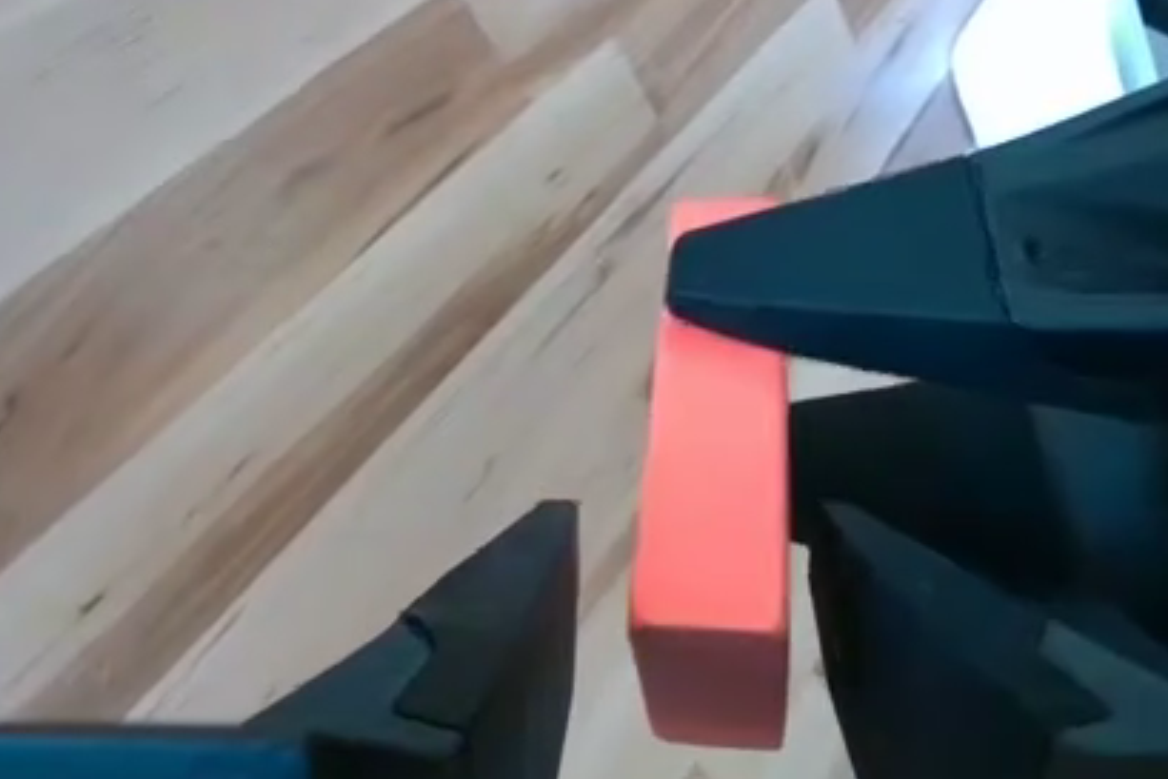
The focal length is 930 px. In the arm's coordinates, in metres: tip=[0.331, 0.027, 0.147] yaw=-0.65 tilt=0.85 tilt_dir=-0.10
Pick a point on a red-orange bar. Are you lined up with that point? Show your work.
Red-orange bar: at (712, 566)
Going straight down, the gripper lands at: (203, 492)
Error right in the image ≈ -0.017 m (measured in the arm's xy plane; from this camera angle, the point appears right of the landing spot)
Error up in the image ≈ 0.001 m
Image right, in the arm's axes = (cos(yaw), sin(yaw)) = (cos(-0.65), sin(-0.65)) = (0.796, -0.605)
Image up, in the arm's axes = (-sin(yaw), cos(yaw)) = (0.605, 0.796)
Move = error right × image right + error up × image up = -0.017 × (0.796, -0.605) + 0.001 × (0.605, 0.796) = (-0.013, 0.011) m
New position = tip + move = (0.331, 0.027) + (-0.013, 0.011) = (0.318, 0.038) m
Length of the move = √((-0.013)² + 0.011²) = 0.017 m
Lined up (within 0.02 m)? 0.017 < 0.02, so yes
